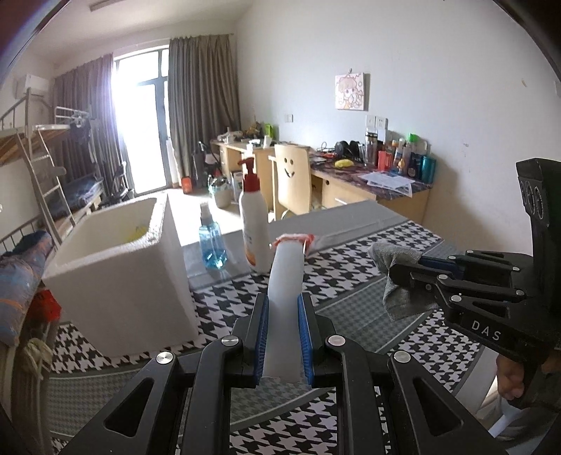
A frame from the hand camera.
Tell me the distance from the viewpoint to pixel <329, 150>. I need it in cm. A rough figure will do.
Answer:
137 cm or so.
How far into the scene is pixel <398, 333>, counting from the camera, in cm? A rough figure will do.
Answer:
It's 25 cm away.
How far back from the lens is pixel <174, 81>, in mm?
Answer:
2249 mm from the camera.
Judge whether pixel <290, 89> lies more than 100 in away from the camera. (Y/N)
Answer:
N.
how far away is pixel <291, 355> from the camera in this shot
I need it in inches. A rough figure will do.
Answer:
About 4 in from the camera.
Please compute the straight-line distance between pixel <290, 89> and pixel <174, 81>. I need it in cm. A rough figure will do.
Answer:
Around 200 cm, point to point.
